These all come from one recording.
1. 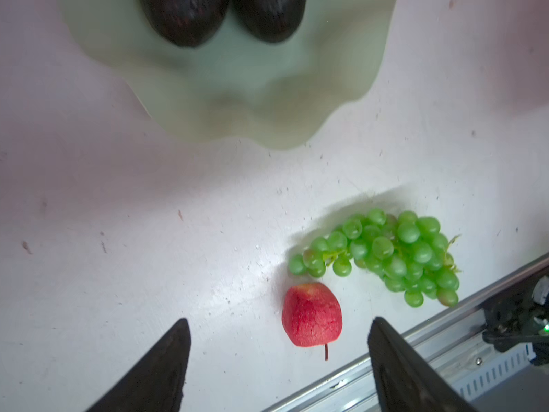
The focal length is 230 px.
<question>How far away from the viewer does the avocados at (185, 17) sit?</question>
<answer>Estimated at 154 millimeters.</answer>
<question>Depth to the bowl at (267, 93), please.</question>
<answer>Roughly 211 millimeters from the viewpoint.</answer>
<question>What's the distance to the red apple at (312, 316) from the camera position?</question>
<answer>196 millimeters.</answer>
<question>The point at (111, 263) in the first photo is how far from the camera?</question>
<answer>Roughly 205 millimeters.</answer>
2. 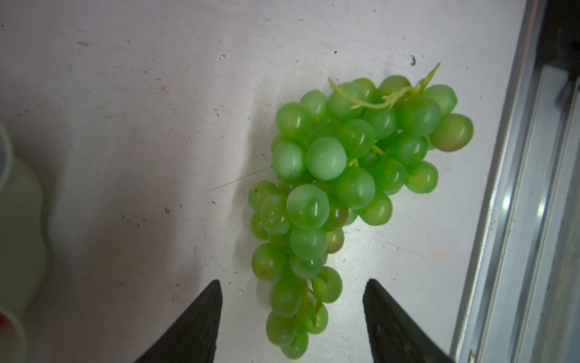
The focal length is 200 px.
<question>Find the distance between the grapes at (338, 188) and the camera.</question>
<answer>Its depth is about 92 millimeters.</answer>
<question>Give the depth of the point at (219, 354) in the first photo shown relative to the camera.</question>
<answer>Roughly 233 millimeters.</answer>
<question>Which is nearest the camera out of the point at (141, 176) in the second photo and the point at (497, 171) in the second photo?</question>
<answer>The point at (141, 176) in the second photo is nearer.</answer>
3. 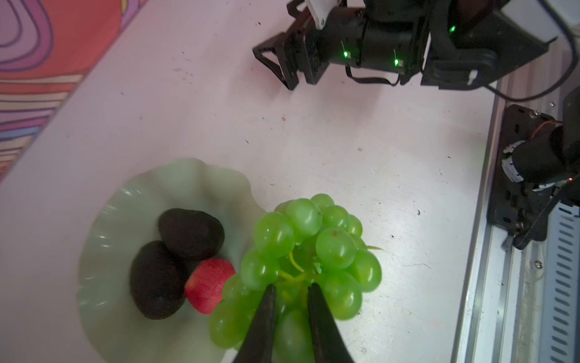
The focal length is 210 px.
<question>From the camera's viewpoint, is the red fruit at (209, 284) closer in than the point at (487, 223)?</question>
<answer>Yes.</answer>
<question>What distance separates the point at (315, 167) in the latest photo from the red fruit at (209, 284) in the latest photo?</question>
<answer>It comes to 207 millimeters.</answer>
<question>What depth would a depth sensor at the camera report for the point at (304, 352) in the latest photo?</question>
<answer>That's 77 millimeters.</answer>
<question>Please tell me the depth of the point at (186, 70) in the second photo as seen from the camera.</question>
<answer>I'd say 132 millimeters.</answer>
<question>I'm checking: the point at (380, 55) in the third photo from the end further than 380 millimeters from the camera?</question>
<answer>No.</answer>
